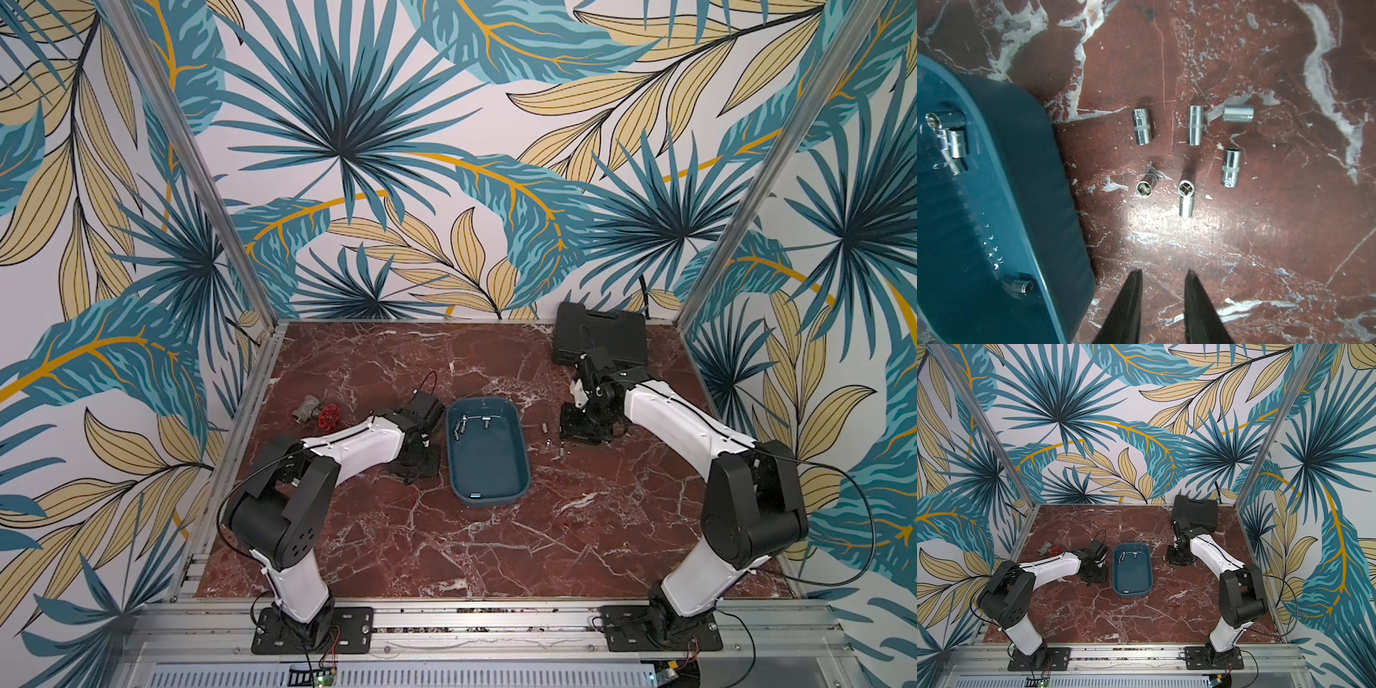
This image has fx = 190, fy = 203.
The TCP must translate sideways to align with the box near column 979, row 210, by 21.0 cm left.
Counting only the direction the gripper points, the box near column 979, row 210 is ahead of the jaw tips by 11.5 cm.
